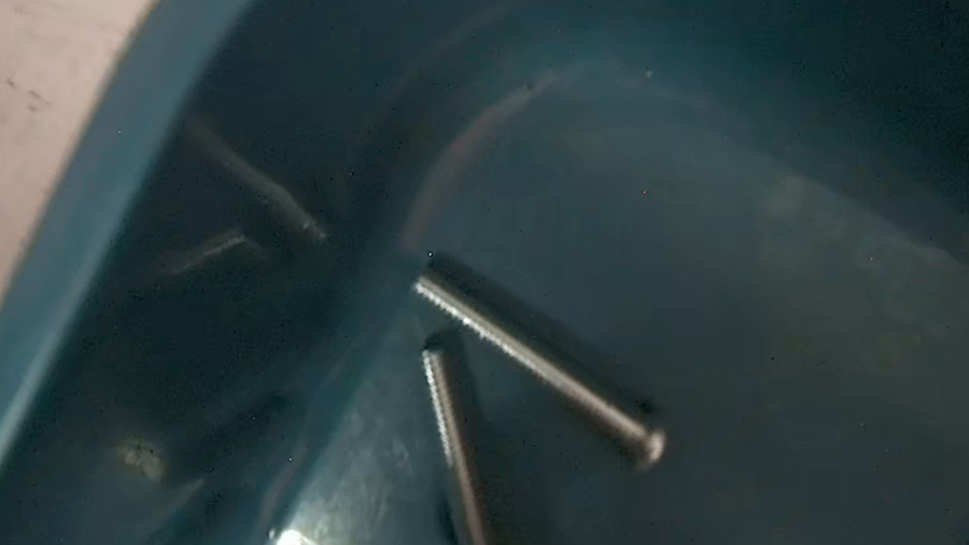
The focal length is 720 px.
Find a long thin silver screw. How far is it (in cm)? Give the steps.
Pixel: (599, 402)
Endpoints: (425, 269), (660, 456)
Size in pixels = sqrt((660 - 425)^2 + (456 - 269)^2) = 300 px
Actual size: about 4.5 cm
Depth = focal length * actual size / size in pixels = 720 * 4.5 / 300 = 10.8 cm
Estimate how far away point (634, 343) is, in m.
0.112
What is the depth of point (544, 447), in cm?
11.3
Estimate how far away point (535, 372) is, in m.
0.112
